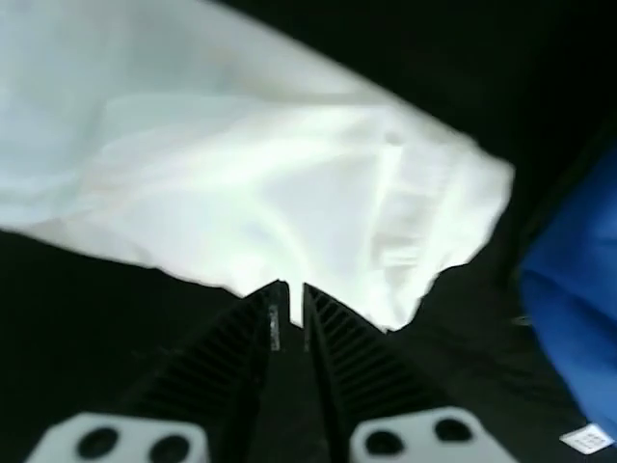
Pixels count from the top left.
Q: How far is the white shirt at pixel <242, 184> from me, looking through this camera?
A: The depth is 19.0 cm.
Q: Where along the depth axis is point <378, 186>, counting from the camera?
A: I'd say 19.0 cm.
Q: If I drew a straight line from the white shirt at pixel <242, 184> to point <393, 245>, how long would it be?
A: approx 7.3 cm
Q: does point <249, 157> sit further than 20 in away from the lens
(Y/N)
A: N
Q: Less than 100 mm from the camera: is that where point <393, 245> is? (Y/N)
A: N
